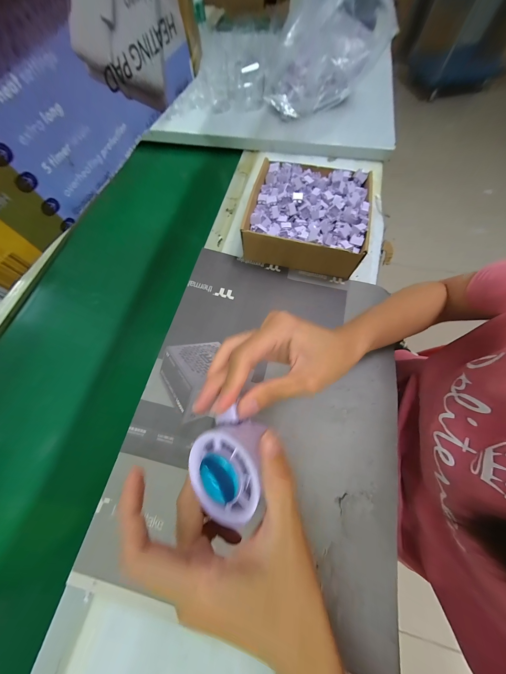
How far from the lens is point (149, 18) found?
167mm

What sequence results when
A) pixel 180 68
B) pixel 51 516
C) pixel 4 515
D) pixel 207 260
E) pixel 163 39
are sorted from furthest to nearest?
1. pixel 51 516
2. pixel 4 515
3. pixel 207 260
4. pixel 180 68
5. pixel 163 39

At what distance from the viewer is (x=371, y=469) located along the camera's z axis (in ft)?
0.938

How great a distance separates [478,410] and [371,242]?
1.113ft

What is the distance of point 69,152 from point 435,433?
16.67 inches

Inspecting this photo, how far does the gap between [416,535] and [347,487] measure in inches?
4.82

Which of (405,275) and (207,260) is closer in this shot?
(207,260)

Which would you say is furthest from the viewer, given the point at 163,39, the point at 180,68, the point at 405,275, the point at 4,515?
the point at 405,275

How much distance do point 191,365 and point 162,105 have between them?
29.5cm

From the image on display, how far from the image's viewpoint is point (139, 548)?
112mm

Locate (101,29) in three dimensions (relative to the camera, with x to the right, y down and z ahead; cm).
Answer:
(-10.0, -20.2, 14.2)

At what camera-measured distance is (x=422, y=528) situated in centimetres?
27.5

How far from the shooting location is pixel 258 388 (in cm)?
16.9

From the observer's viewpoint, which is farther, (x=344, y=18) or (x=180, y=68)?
(x=344, y=18)

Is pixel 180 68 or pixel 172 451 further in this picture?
pixel 172 451

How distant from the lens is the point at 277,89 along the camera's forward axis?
18.57 inches

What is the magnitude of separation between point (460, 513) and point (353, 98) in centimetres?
83.1

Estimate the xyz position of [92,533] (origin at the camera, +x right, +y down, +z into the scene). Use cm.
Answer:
(-19.5, 23.9, 26.2)

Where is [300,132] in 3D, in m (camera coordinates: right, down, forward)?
(0.123, -0.528, 0.559)

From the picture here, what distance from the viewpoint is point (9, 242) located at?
13.0 cm

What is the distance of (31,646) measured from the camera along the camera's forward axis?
1.612ft

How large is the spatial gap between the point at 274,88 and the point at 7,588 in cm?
129.7

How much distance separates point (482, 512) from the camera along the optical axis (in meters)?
0.182
